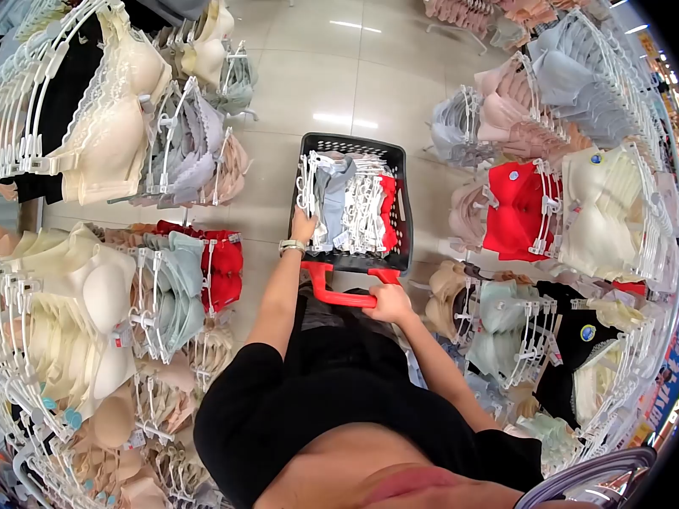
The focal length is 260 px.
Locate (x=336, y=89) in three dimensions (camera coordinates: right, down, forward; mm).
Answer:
(7, -951, 1290)

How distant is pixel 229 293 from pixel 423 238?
3.557 ft

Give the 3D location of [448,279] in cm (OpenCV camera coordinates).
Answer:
(45.7, 10.6, 102.7)

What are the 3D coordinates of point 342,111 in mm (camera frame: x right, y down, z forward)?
(35, -799, 1313)

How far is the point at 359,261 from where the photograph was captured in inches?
35.73

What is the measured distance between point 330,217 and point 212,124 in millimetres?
468

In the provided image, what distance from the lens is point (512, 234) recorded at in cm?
64.9

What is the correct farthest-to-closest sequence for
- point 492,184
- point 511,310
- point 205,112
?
point 492,184, point 511,310, point 205,112

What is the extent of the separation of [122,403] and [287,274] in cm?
50.8

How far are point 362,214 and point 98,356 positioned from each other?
2.789 feet

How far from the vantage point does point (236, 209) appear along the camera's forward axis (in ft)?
4.21

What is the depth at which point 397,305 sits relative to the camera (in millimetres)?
538

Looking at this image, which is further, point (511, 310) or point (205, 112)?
point (511, 310)

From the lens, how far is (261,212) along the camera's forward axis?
128.8 centimetres

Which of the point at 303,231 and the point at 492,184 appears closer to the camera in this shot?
the point at 303,231

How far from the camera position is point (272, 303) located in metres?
0.45

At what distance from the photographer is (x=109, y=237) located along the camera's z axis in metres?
0.54

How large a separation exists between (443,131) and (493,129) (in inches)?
10.40

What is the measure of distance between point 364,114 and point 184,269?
4.189 feet

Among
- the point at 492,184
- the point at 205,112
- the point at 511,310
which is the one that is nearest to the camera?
the point at 205,112

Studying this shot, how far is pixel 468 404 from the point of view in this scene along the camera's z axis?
32.6 centimetres

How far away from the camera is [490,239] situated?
0.76 m
